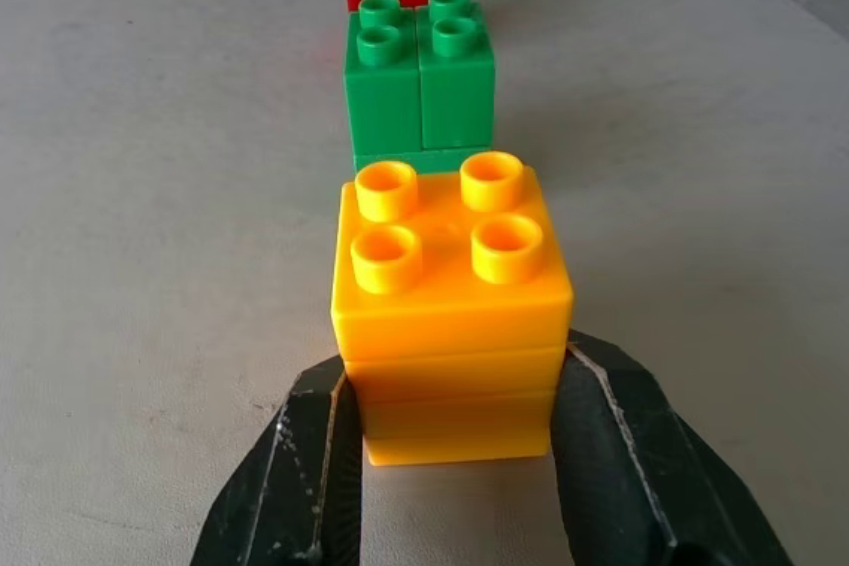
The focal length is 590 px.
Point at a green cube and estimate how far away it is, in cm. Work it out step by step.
Pixel: (384, 84)
Edge pixels: (343, 77), (418, 71)
Apparent span = sqrt((418 - 343)**2 + (77 - 71)**2) = 75 px
True span ~ 1.6 cm
Distance from the camera = focal length * true span / apparent span = 590 * 1.6 / 75 = 12.6 cm
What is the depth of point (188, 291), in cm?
13.2
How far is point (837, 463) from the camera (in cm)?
9.2
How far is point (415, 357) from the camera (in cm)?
8.5
